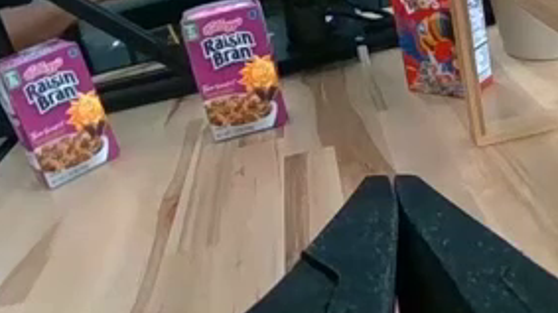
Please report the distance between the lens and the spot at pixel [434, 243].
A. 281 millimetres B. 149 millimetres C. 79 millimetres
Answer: C. 79 millimetres
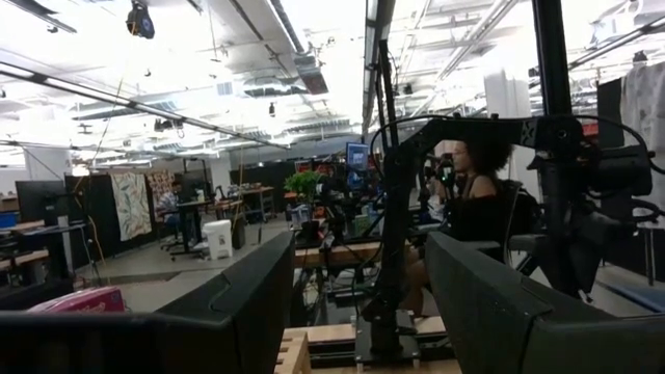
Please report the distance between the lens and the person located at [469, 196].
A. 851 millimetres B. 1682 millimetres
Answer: B. 1682 millimetres
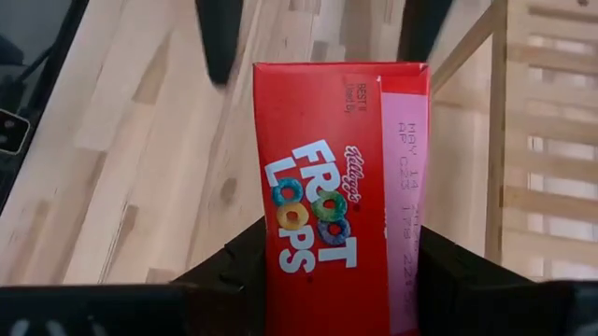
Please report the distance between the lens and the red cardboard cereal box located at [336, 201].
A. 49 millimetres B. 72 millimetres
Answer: B. 72 millimetres
